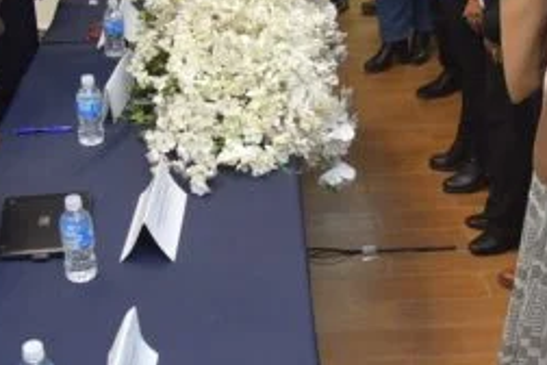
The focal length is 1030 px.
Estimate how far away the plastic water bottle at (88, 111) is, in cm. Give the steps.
Edge pixels: (88, 73), (92, 147)
Physical span ≈ 16.8 cm
Span in the image = √((92 − 88)² + (147 − 73)²) = 74 px
Depth = focal length × physical span / span in the image = 1030 × 16.8 / 74 = 233.8 cm
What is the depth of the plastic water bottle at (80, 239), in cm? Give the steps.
Edge pixels: (72, 193), (82, 283)
Physical span ≈ 16.0 cm
Span in the image = √((82 − 72)² + (283 − 193)²) = 91 px
Depth = focal length × physical span / span in the image = 1030 × 16.0 / 91 = 181.1 cm
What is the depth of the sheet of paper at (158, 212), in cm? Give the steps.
Edge pixels: (166, 164), (122, 261)
Physical span ≈ 19.9 cm
Span in the image = √((166 − 122)² + (261 − 164)²) = 107 px
Depth = focal length × physical span / span in the image = 1030 × 19.9 / 107 = 191.6 cm
